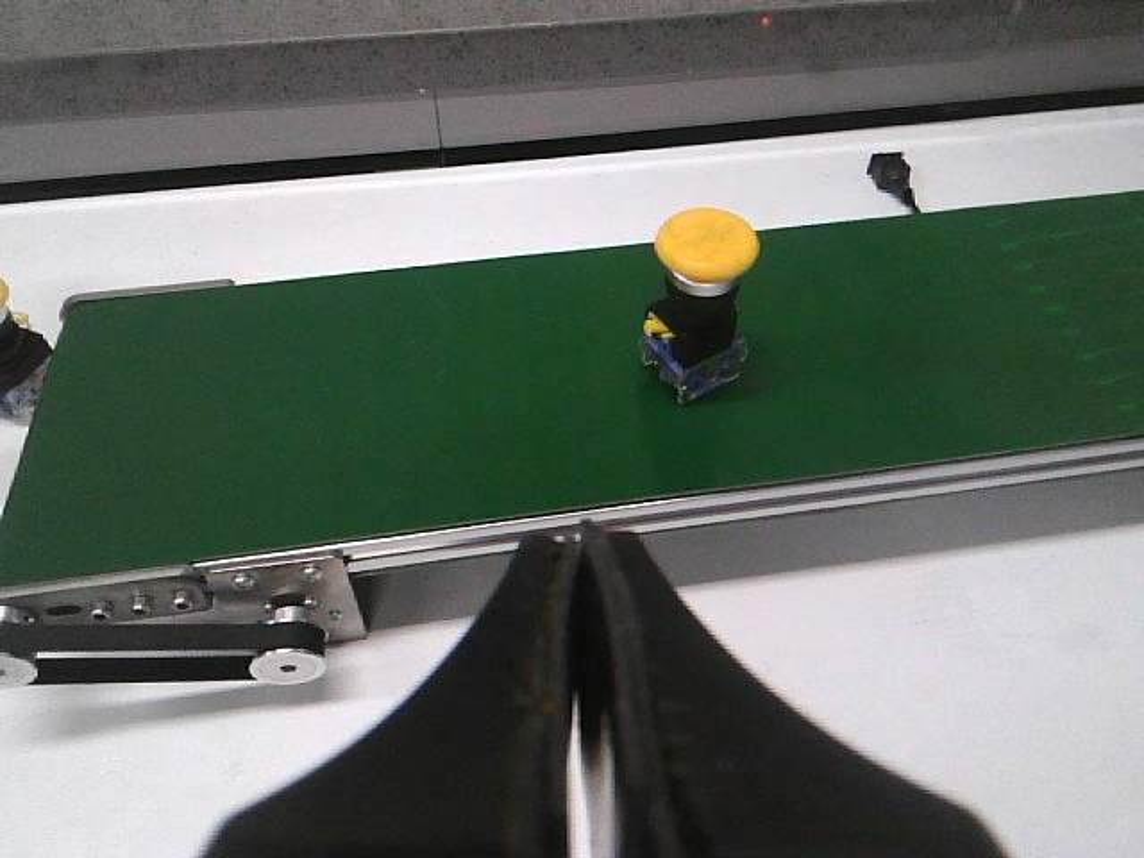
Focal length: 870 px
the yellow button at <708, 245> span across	3.8 centimetres.
